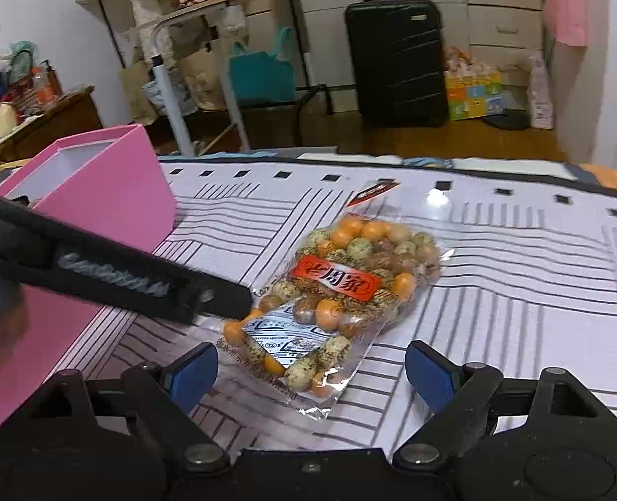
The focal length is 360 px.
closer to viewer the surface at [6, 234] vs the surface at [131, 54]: the surface at [6, 234]
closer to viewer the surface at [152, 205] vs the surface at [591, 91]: the surface at [152, 205]
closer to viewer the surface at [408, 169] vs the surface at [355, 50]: the surface at [408, 169]
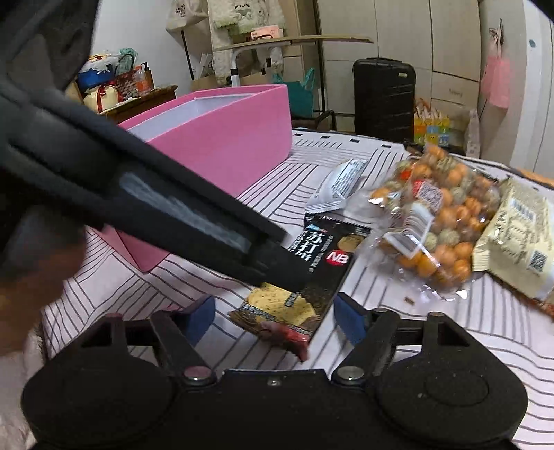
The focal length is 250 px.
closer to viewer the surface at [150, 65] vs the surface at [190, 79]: the surface at [150, 65]
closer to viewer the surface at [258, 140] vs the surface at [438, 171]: the surface at [438, 171]
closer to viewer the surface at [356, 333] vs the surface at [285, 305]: the surface at [356, 333]
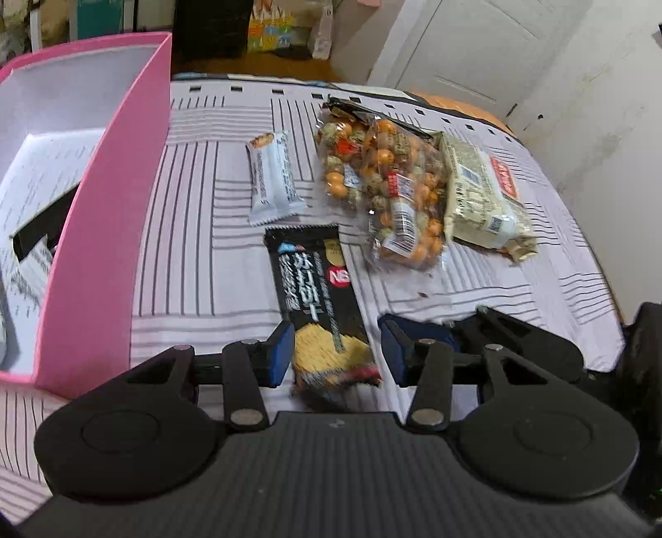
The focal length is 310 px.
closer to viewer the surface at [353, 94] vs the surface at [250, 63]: the surface at [353, 94]
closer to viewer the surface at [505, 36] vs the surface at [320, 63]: the surface at [505, 36]
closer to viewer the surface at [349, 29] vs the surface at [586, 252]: the surface at [586, 252]
